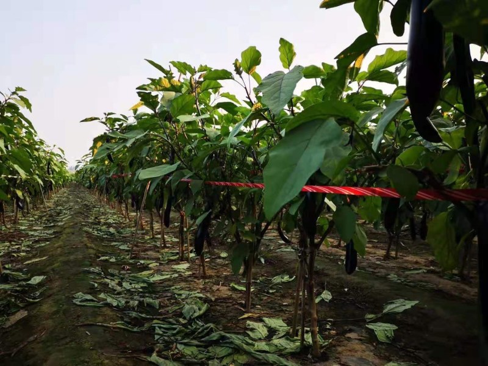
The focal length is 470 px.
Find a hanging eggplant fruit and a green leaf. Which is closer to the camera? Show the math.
Hanging eggplant fruit: at (203, 230), depth: about 219.4 cm
Green leaf: at (297, 161), depth: about 99.0 cm
Comparison: 99.0 < 219.4
Closer: green leaf
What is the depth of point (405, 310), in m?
2.387
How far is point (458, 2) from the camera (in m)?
0.914
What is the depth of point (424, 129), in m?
0.995
